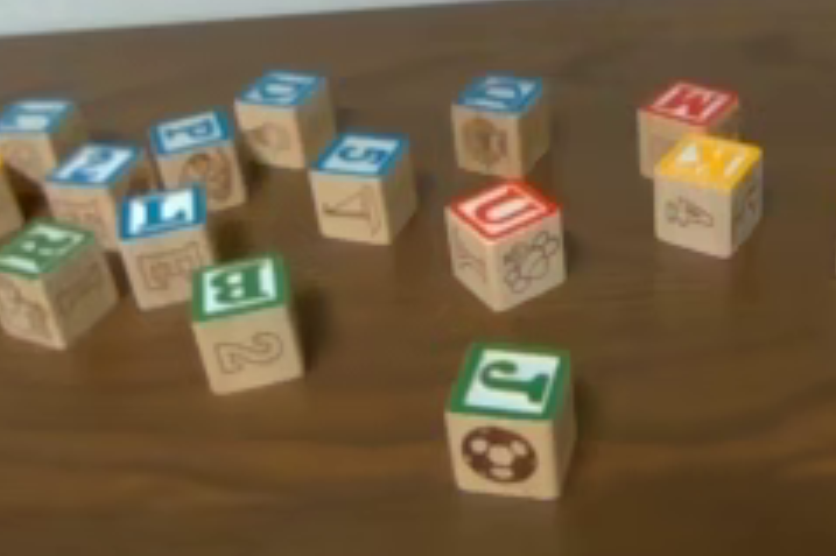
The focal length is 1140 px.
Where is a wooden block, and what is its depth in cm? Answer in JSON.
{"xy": [508, 222], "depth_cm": 38.5}
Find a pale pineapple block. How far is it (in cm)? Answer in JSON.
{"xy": [288, 124], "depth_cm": 47.2}
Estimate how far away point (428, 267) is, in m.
0.418
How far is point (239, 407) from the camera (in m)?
0.362
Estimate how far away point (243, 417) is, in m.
0.357
